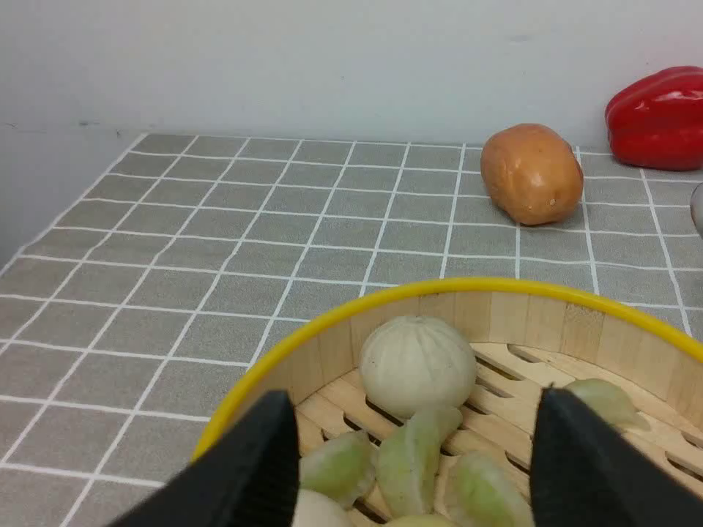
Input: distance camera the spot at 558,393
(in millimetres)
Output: 109 mm.
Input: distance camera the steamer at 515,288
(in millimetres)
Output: 315 mm.
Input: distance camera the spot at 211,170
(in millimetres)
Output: 525 mm.
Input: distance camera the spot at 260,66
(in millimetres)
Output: 540 mm.
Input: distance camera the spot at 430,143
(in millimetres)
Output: 552 mm.
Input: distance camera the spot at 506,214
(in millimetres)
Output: 448 mm.
